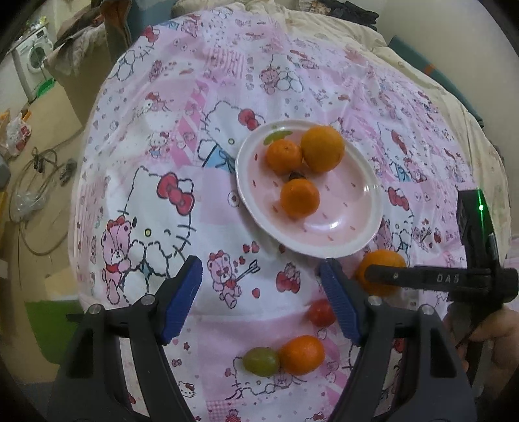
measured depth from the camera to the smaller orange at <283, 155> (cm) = 22.9
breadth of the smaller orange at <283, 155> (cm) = 4.5
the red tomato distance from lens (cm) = 17.3
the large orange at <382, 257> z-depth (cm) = 18.7
